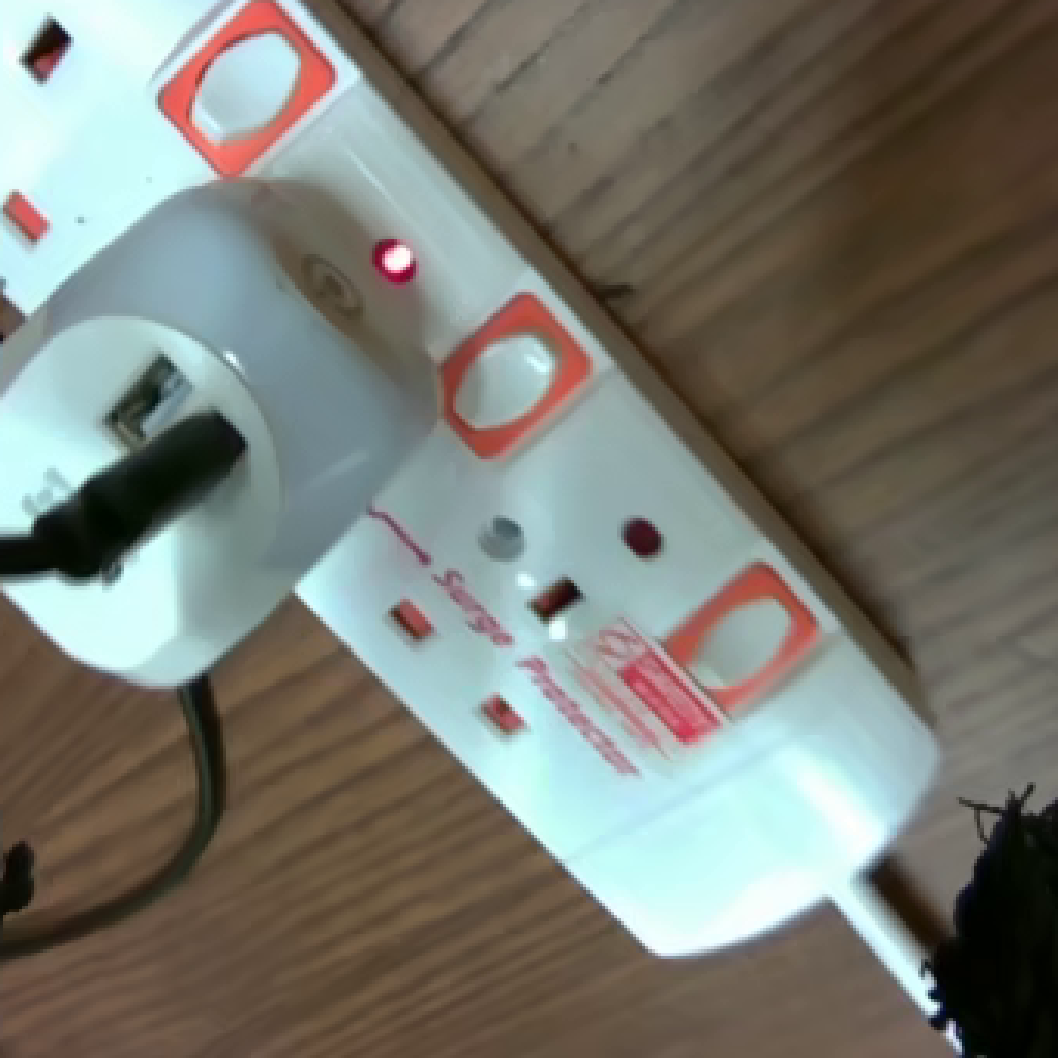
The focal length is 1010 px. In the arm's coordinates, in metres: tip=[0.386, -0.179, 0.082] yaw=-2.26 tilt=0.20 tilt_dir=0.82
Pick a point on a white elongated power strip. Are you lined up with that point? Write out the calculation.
White elongated power strip: pixel (584, 603)
Going straight down, the gripper lands at: (576, 553)
Error right in the image ≈ 0.001 m
Error up in the image ≈ -0.008 m
Image right, in the arm's axes = (cos(yaw), sin(yaw)) = (cos(-2.26), sin(-2.26)) = (-0.636, -0.772)
Image up, in the arm's axes = (-sin(yaw), cos(yaw)) = (0.772, -0.636)
Move = error right · image right + error up · image up = 0.001 · (-0.636, -0.772) + (-0.008) · (0.772, -0.636) = (-0.007, 0.004) m
Goal = tip + move = (0.386, -0.179) + (-0.007, 0.004) = (0.379, -0.175) m
Distance to move = √((-0.007)² + 0.004²) = 0.008 m
Lined up (within 0.02 m)? 0.008 < 0.02, so yes
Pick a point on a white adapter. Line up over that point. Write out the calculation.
White adapter: pixel (228, 311)
Going straight down, the gripper lands at: (576, 553)
Error right in the image ≈ -0.037 m
Error up in the image ≈ 0.043 m
Image right, in the arm's axes = (cos(yaw), sin(yaw)) = (cos(-2.26), sin(-2.26)) = (-0.636, -0.772)
Image up, in the arm's axes = (-sin(yaw), cos(yaw)) = (0.772, -0.636)
Move = error right · image right + error up · image up = -0.037 · (-0.636, -0.772) + 0.043 · (0.772, -0.636) = (0.057, 0.001) m
Goal = tip + move = (0.386, -0.179) + (0.057, 0.001) = (0.443, -0.178) m
Distance to move = √(0.057² + 0.001²) = 0.057 m
Lined up before moving (within 0.02 m)? 0.057 ≥ 0.02, so no
